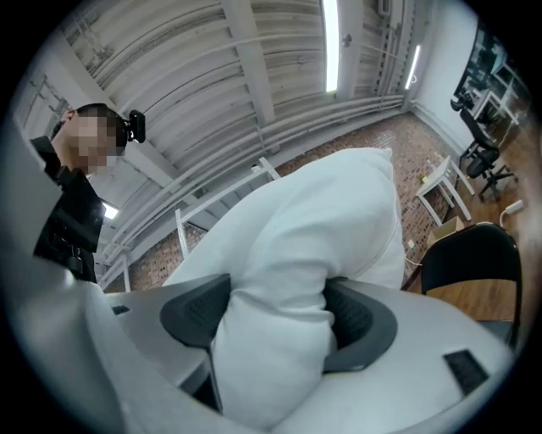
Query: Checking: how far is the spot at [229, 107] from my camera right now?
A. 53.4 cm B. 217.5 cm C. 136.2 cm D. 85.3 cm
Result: C
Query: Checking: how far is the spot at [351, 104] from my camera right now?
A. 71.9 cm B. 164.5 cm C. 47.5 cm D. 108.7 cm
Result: B
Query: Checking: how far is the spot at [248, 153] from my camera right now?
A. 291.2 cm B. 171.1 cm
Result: B
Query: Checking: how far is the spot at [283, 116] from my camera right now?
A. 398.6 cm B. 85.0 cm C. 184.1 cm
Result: C
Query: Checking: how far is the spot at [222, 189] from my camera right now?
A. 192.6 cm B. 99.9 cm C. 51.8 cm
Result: A
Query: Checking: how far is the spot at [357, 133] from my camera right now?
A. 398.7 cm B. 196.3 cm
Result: B
